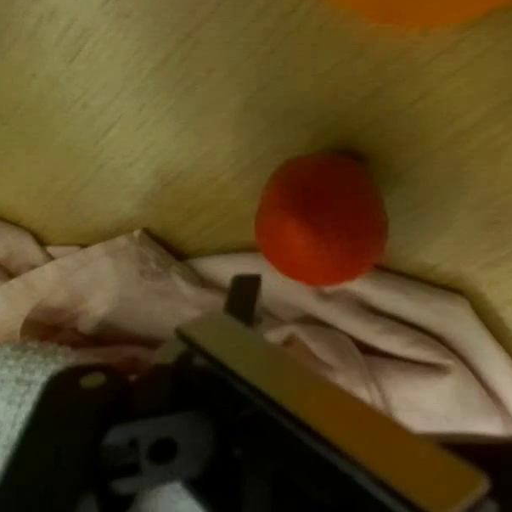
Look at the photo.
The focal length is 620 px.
How wide does the red strawberry plush toy at [321, 219] measure (mm)? 42 mm
The red strawberry plush toy at [321, 219] is how far from the camera (mm)? 186 mm
